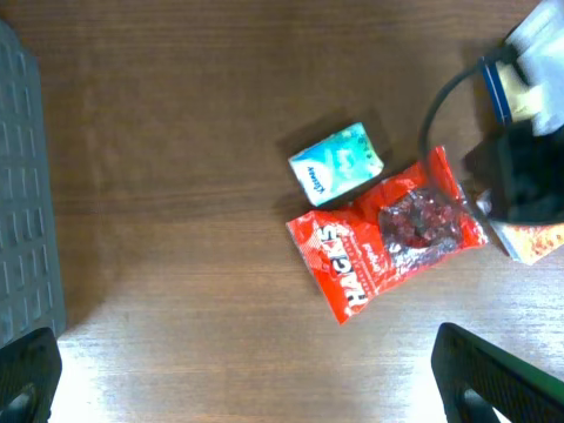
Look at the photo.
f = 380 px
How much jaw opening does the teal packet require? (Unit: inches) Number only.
2.1

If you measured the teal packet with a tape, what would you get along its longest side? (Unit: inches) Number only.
2.9

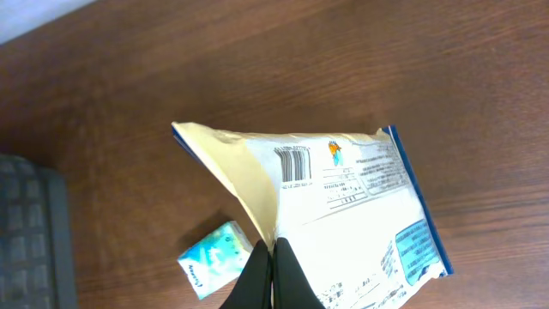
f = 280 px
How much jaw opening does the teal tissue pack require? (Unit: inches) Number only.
2.1

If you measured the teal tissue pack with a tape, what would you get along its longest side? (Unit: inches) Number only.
2.9

